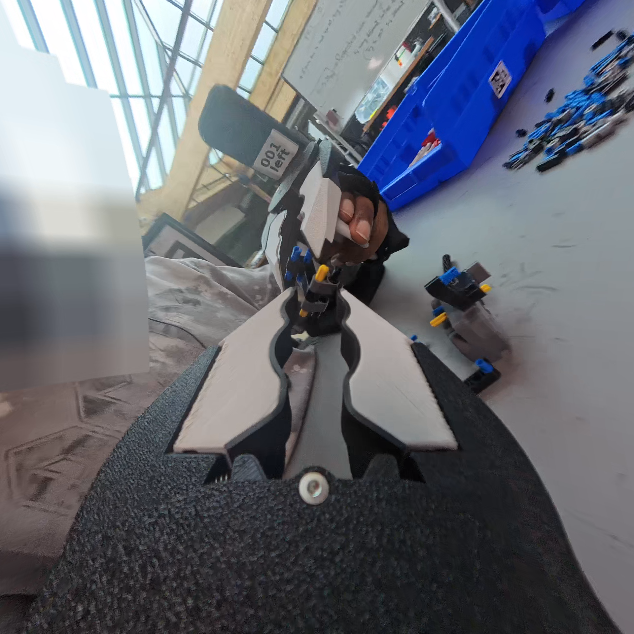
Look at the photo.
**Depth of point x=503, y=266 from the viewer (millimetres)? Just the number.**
206

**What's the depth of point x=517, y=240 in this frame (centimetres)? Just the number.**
20.9

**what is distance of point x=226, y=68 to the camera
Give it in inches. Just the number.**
161.5

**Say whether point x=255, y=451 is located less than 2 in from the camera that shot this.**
Nope

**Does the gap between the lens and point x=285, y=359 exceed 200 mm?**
Nope

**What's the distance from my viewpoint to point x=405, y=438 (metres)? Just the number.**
0.065

